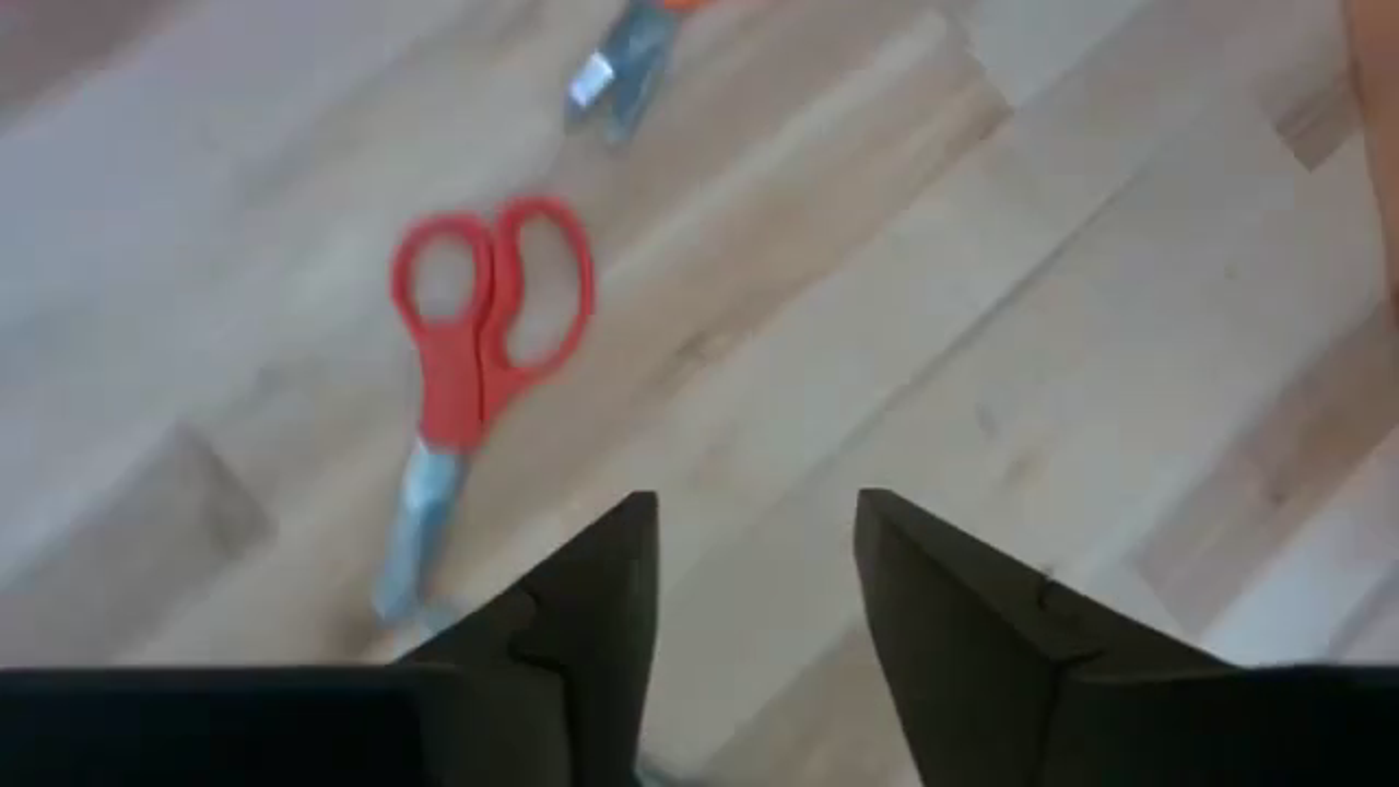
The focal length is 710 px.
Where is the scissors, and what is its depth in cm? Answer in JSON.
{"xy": [624, 66], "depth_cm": 22.2}
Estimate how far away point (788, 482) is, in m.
0.22
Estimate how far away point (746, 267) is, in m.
0.22
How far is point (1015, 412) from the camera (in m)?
0.23
